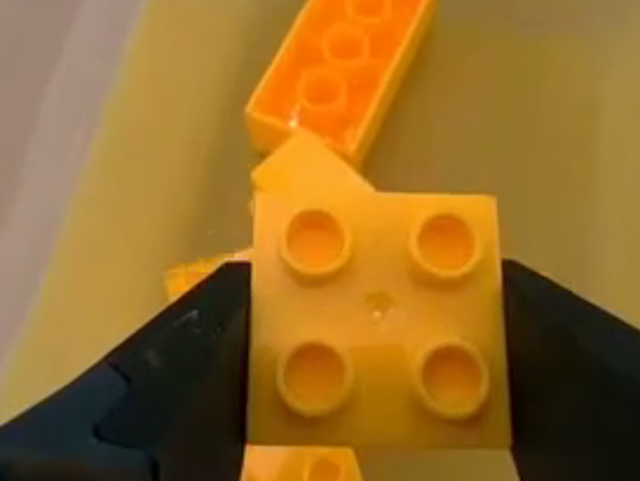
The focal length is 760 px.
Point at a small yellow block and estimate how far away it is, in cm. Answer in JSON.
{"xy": [376, 306], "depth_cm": 9.7}
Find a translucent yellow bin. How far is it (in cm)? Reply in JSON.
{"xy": [563, 111], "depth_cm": 22.0}
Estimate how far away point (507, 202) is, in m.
0.209
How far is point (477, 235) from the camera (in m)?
0.098
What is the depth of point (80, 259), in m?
0.181
